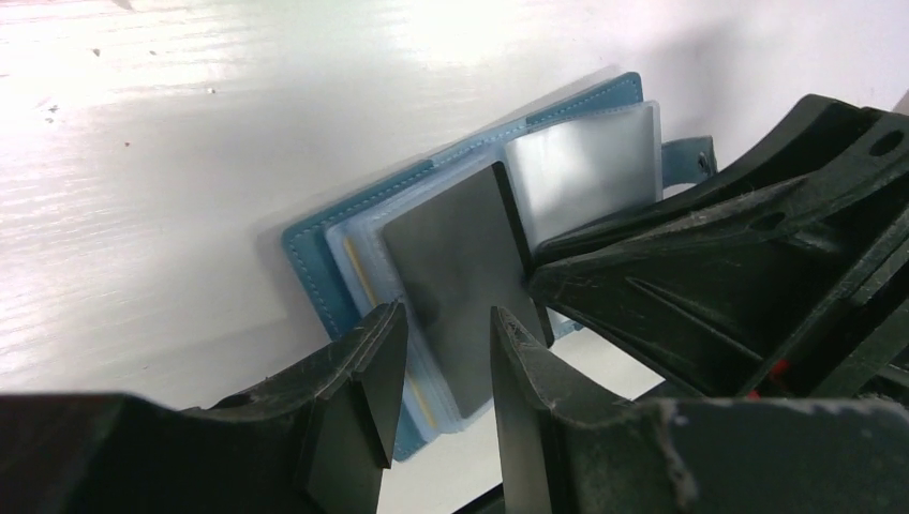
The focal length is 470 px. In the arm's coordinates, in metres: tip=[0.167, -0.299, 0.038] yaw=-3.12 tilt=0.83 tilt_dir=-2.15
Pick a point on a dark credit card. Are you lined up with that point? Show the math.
Dark credit card: at (461, 268)
Spot straight below the gripper: (422, 299)
Offset right in the picture ≈ 0.016 m
Offset up in the picture ≈ 0.009 m
Picture right, in the arm's axes = (cos(yaw), sin(yaw)) = (cos(-3.12), sin(-3.12)) = (-1.000, -0.022)
Picture up, in the arm's axes = (-sin(yaw), cos(yaw)) = (0.022, -1.000)
Move = offset right * picture right + offset up * picture up = 0.016 * (-1.000, -0.022) + 0.009 * (0.022, -1.000) = (-0.016, -0.009) m
Target = tip + move = (0.167, -0.299) + (-0.016, -0.009) = (0.151, -0.308) m
Distance to move = sqrt((-0.016)^2 + (-0.009)^2) = 0.018 m
Lined up (within 0.02 m)? 0.018 < 0.02, so yes
